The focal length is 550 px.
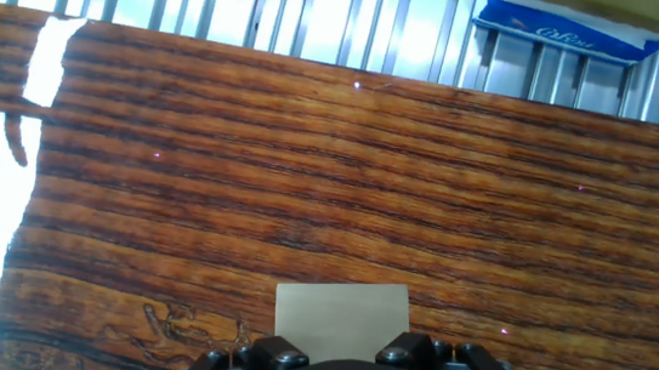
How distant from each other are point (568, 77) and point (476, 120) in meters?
0.09

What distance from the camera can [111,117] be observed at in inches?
18.42

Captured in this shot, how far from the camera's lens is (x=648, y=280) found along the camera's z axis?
0.46m

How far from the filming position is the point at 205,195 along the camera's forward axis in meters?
0.47

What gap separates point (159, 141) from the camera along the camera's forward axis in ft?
1.53

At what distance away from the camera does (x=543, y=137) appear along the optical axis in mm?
462

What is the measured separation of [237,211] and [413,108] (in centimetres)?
17.3

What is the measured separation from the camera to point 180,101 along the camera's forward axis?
467 mm

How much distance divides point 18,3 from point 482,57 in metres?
0.39

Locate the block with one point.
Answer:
[342,311]

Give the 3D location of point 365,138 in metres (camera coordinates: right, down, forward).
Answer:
(0.031, -0.039, 0.464)

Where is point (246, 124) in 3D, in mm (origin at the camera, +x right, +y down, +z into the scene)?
(-69, -51, 466)

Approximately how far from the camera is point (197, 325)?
0.46 metres

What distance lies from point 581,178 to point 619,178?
0.105 ft

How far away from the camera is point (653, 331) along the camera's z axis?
0.46 metres
